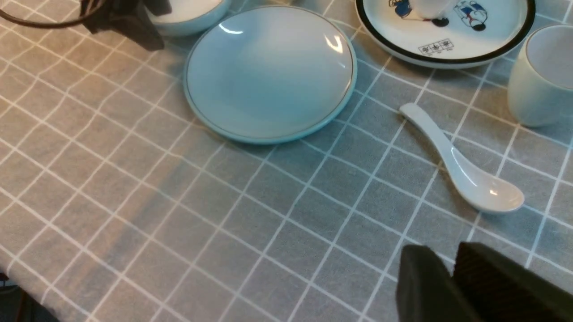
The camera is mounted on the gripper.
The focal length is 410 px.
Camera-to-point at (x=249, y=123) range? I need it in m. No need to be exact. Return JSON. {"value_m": 0.41}
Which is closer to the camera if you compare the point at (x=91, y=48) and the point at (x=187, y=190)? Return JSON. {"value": "point at (x=187, y=190)"}
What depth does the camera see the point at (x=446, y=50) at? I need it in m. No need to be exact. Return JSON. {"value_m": 0.44}
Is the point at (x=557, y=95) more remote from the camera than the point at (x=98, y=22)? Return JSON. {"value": false}
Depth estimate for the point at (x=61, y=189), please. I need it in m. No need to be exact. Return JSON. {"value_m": 0.40}
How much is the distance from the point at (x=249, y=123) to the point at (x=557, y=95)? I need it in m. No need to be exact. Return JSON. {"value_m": 0.27}
